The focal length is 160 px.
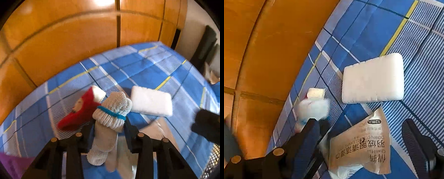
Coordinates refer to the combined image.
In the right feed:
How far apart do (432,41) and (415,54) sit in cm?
2.7

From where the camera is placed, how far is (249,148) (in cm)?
56.9

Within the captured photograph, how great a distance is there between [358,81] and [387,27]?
92mm

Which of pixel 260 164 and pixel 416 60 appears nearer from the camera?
pixel 260 164

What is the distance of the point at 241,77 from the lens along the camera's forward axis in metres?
0.39

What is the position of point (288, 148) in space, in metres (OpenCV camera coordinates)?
(-0.026, 0.033, 0.082)

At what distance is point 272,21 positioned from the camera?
1.125ft

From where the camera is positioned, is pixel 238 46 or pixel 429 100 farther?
pixel 238 46

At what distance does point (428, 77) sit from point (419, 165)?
10.9 cm

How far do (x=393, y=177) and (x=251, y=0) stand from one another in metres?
0.43

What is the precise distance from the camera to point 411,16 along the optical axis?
17.5 cm

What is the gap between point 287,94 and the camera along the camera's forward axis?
19.22 inches

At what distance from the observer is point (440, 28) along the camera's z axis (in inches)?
5.46

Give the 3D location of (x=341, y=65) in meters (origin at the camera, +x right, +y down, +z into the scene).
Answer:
(0.013, -0.042, 0.274)

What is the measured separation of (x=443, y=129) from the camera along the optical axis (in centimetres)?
12.1

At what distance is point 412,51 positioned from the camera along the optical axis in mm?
168

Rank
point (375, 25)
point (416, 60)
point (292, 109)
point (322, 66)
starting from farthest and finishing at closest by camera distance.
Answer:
point (292, 109) → point (322, 66) → point (375, 25) → point (416, 60)
